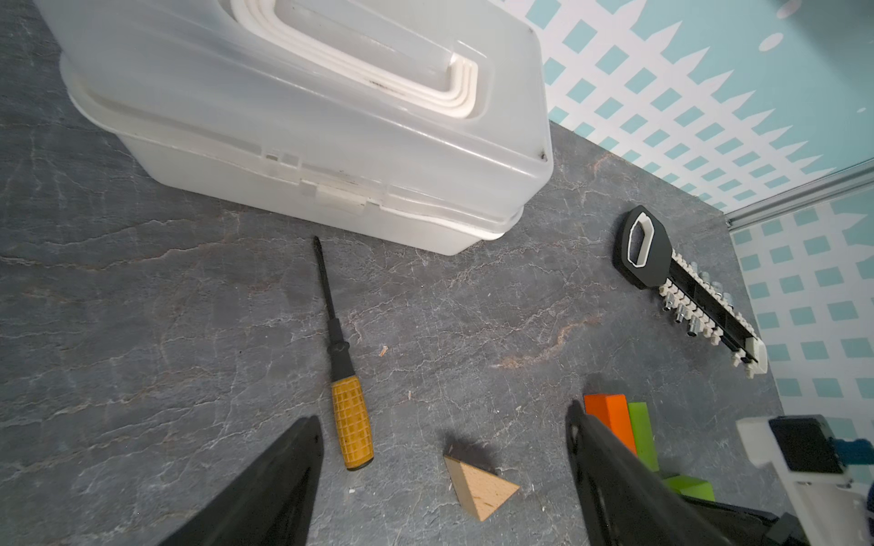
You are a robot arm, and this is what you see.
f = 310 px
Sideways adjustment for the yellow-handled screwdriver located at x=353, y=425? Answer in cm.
left by 6 centimetres
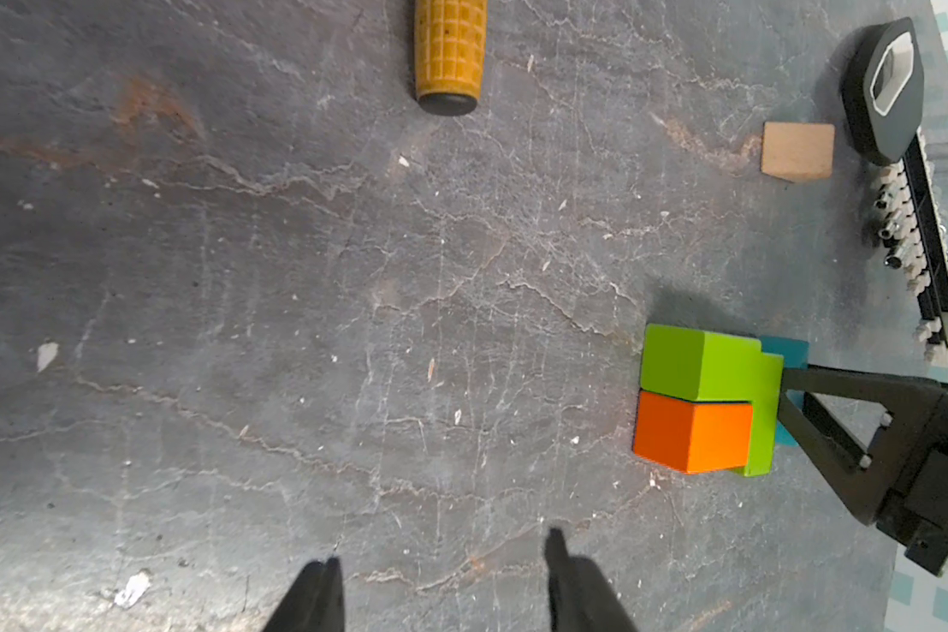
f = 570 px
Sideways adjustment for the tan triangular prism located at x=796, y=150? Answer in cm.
right by 21 centimetres
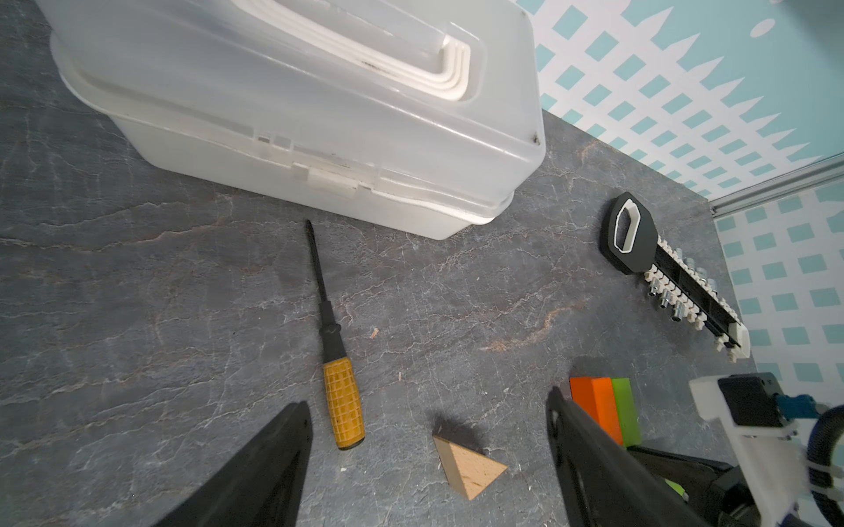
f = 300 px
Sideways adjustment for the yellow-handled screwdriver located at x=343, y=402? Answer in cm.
left by 6 centimetres
